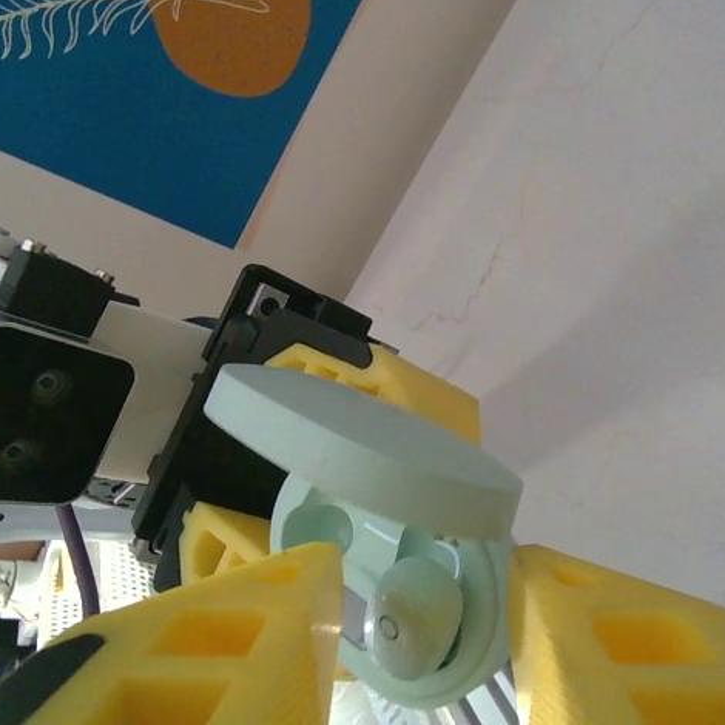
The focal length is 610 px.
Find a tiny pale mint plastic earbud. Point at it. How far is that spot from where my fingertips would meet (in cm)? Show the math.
Where the fingertips would meet: at (425, 571), depth ~ 9.4 cm
Tiny pale mint plastic earbud: at (414, 610), depth ~ 9.9 cm
Ahead = object depth - fingertip depth = 9.9 - 9.4 = 0.5 cm
Right of the fingertips ~ -0.2 cm
Down from the fingertips ~ 0.8 cm
Straight-line distance = sqrt(ahead**2 + right**2 + down**2) = sqrt(0.5**2 + (-0.2)**2 + 0.8**2) = 1.0 cm
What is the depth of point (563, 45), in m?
0.568
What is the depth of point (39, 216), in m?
0.600
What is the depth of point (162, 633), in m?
0.065
